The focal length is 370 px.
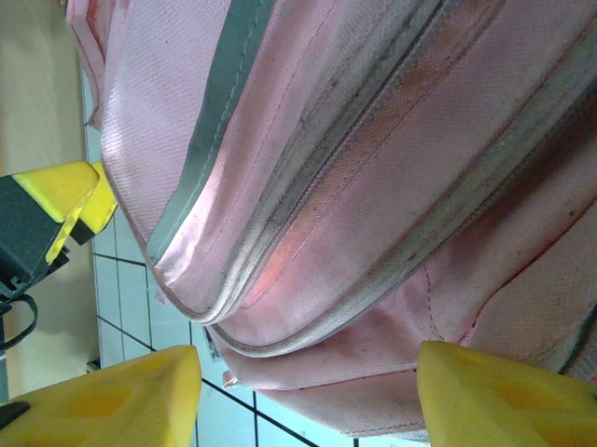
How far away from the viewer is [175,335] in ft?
1.26

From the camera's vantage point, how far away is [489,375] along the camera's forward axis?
7.1 centimetres

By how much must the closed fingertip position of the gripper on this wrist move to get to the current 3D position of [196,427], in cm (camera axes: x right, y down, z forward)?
(-10.4, 16.6, 27.2)

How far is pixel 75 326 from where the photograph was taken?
632mm

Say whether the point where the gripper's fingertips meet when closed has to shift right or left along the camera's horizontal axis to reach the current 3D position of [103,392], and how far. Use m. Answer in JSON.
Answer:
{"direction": "left", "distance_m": 0.041}

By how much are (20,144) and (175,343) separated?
17.39 inches

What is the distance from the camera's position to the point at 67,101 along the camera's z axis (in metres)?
0.61

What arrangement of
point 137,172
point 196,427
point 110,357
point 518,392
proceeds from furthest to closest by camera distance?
1. point 110,357
2. point 196,427
3. point 137,172
4. point 518,392

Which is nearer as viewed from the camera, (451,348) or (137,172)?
(451,348)

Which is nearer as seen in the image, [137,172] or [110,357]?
[137,172]

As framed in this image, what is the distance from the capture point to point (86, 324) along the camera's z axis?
2.112 ft

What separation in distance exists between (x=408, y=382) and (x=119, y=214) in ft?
1.50

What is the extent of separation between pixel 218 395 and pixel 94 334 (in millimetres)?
439

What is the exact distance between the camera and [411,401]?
0.349ft

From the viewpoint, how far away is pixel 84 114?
1.852 ft

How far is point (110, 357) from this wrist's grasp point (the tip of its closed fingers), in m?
0.56

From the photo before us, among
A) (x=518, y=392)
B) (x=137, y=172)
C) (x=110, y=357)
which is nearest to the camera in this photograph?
(x=518, y=392)

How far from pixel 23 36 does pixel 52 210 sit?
0.56 meters

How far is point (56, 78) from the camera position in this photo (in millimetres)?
598

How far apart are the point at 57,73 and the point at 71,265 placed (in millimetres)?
321

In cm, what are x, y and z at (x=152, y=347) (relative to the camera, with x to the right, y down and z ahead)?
(-17.2, 14.2, 43.2)

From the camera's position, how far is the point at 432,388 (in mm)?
83

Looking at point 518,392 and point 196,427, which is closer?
point 518,392

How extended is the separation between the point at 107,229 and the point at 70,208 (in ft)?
1.09

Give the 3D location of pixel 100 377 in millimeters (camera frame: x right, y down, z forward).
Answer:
(-40, 30, 74)

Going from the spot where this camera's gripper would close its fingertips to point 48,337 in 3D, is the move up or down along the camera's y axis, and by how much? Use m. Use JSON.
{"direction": "down", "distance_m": 0.149}

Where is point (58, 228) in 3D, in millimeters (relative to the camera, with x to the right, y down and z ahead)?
(-137, 1, 209)
